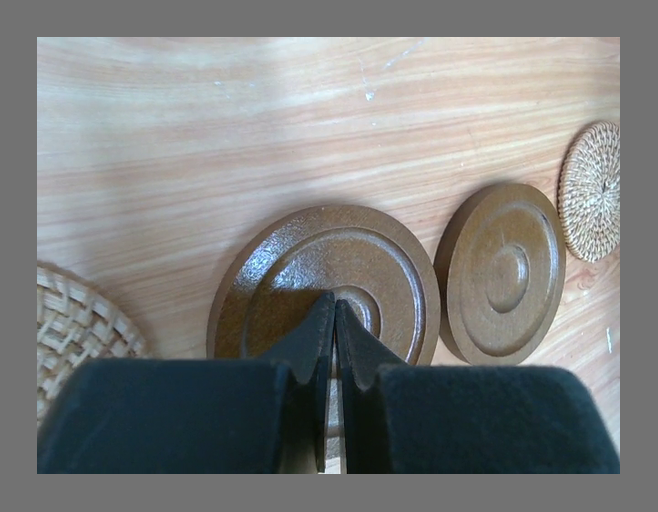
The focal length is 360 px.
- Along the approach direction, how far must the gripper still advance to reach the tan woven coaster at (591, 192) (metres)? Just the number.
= 0.117
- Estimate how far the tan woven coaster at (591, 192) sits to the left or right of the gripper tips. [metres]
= 0.179 to the right
